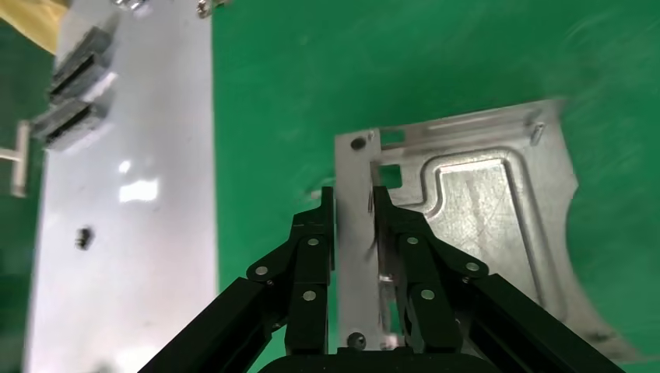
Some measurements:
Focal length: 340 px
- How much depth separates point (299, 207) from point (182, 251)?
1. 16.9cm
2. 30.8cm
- 1
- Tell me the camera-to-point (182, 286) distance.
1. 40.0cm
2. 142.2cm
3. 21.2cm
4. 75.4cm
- 1
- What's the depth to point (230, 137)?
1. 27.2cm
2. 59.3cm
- 1
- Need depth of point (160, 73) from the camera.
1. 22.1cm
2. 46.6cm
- 2
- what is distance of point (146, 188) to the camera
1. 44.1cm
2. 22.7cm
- 1
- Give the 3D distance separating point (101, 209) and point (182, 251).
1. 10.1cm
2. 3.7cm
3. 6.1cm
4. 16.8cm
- 4
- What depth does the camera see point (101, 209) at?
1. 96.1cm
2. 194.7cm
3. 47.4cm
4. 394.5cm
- 3
